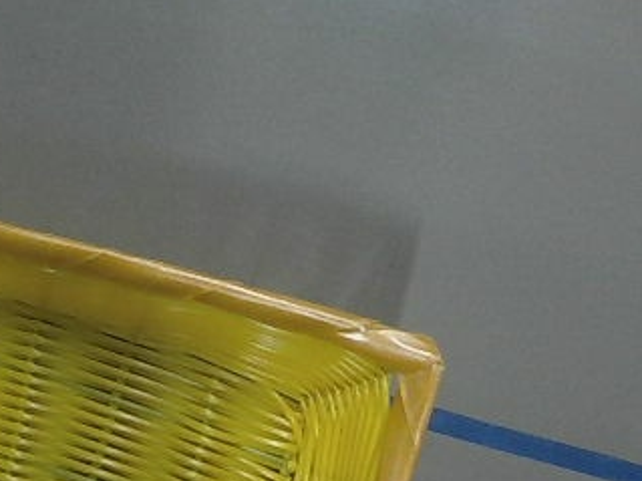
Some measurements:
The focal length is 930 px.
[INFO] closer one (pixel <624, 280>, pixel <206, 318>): Pixel <206, 318>.
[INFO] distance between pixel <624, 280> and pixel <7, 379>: 25.8 centimetres.
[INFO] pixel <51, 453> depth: 37.1 centimetres.
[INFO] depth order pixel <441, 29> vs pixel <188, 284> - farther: Pixel <441, 29>.
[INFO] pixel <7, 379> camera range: 36.9 centimetres.
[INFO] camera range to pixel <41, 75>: 37.6 centimetres.
